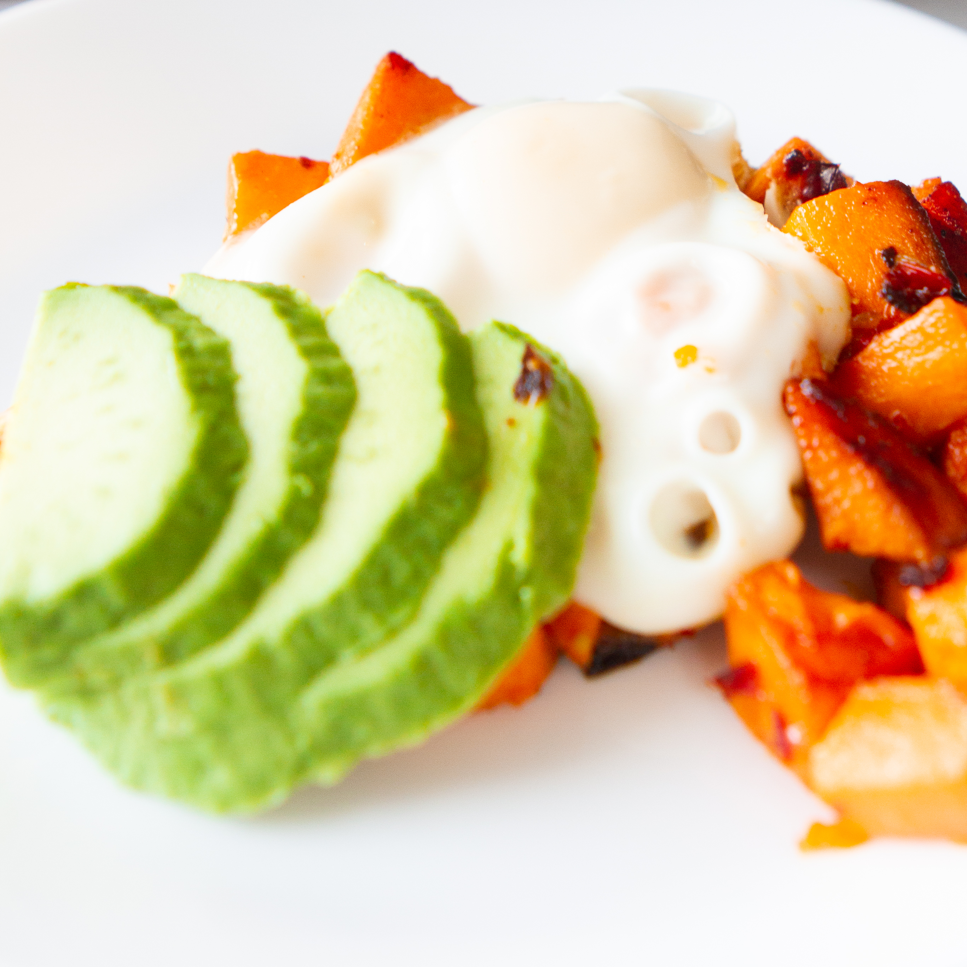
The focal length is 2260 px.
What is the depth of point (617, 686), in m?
0.276
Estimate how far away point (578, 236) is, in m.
0.305
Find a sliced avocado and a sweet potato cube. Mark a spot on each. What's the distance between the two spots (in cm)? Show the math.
Sliced avocado: at (325, 577), depth ≈ 25.8 cm
Sweet potato cube: at (937, 762), depth ≈ 25.1 cm
Offset across the image ≈ 7.2 cm
Depth offset = 25.8 - 25.1 = 0.7 cm
Distance = √(offset across the image² + depth offset²) = √(7.2² + 0.7²) = 7.2 cm
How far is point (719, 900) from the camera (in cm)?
25.3
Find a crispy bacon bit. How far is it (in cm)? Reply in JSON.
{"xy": [959, 236], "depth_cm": 32.1}
